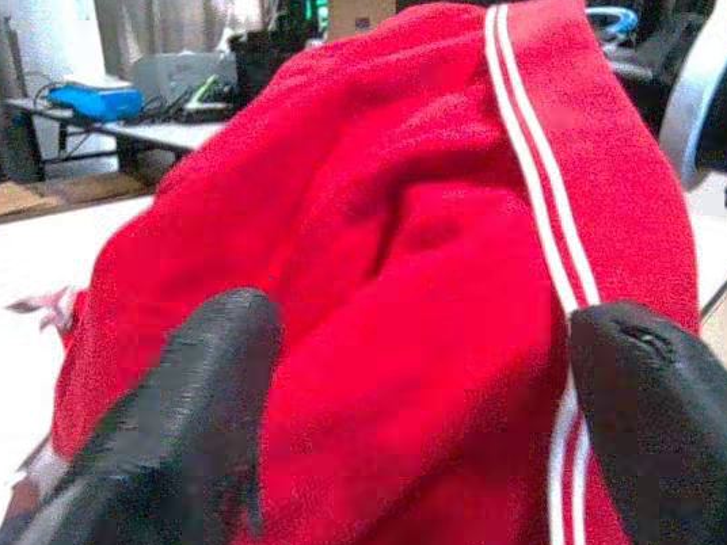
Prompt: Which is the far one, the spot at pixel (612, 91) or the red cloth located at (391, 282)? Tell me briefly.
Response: The spot at pixel (612, 91) lies farther out.

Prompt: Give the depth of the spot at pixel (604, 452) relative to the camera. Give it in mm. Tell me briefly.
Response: Somewhere near 86 millimeters.

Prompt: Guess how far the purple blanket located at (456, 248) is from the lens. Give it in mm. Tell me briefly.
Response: I don't see the purple blanket anywhere in the frame.

